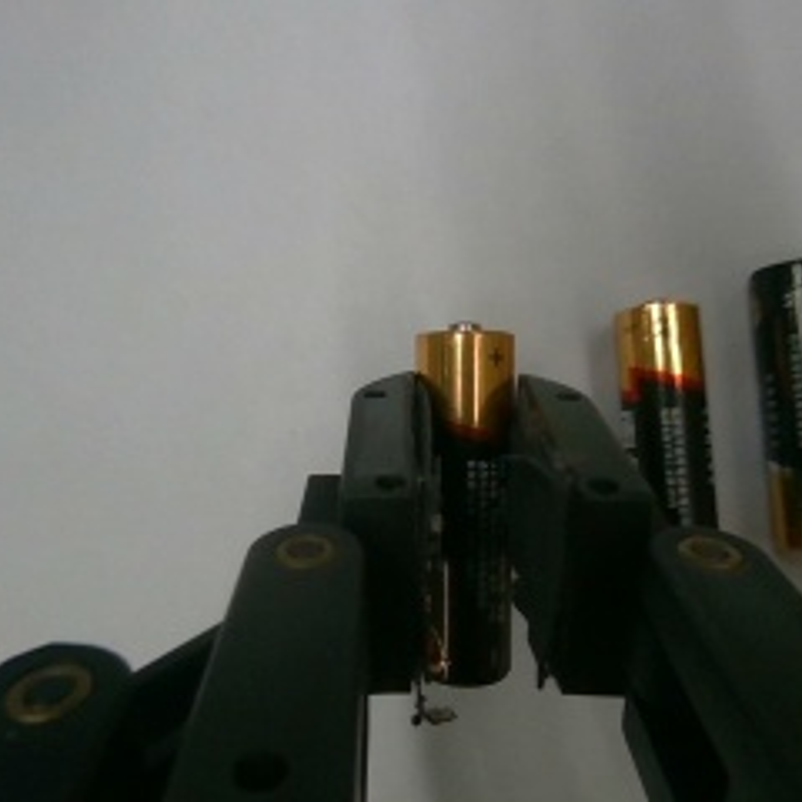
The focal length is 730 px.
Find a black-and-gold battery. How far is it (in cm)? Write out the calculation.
Pixel: (459, 355)
Endpoints: (464, 325), (464, 683)
Size in pixels = 683 - 325 = 358 px
Actual size ~ 4.6 cm
Distance = focal length * actual size / size in pixels = 730 * 4.6 / 358 = 9.4 cm
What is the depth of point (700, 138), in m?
0.14
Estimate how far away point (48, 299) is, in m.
0.13
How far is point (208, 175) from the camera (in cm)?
13.4
